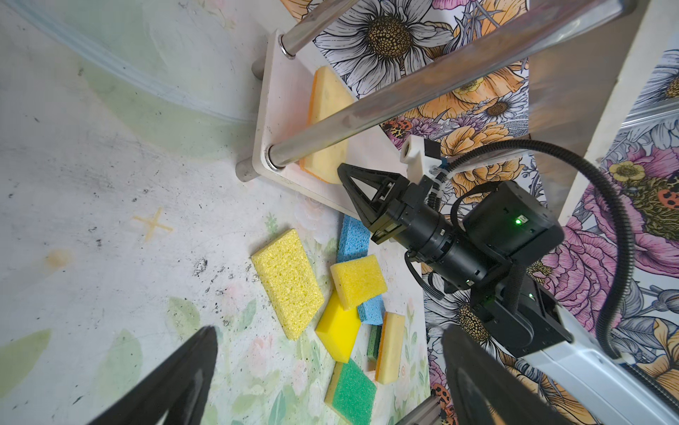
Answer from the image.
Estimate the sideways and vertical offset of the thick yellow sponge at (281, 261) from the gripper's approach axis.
Go 6.8 centimetres left and 11.9 centimetres down.
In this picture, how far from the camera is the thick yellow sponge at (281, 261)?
Looks like 31.9 centimetres.
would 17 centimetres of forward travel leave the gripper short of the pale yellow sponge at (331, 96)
Yes.
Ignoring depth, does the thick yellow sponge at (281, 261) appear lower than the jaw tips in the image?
No.
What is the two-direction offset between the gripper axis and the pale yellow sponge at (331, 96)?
It's 0.1 centimetres left and 6.8 centimetres up in the gripper's frame.
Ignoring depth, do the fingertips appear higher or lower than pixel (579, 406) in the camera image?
In the camera image, the fingertips appear higher than pixel (579, 406).
